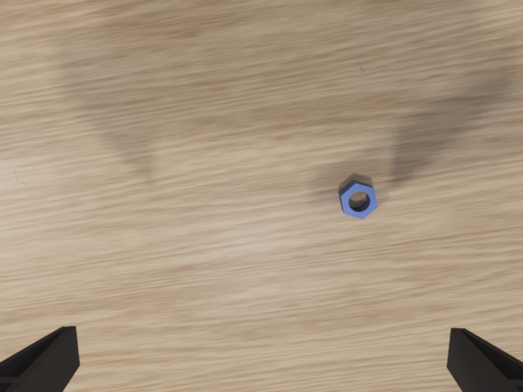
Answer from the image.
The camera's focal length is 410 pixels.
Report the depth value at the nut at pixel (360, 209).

6.2 inches.

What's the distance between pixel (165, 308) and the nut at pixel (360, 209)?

3.6 inches.

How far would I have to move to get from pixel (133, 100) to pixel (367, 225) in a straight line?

4.1 inches.

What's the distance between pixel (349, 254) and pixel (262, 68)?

3.2 inches.

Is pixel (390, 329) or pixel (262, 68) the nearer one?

Pixel (262, 68).

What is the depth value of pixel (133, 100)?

6.1 inches.

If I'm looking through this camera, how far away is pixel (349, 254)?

6.6 inches.

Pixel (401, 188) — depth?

6.3 inches.

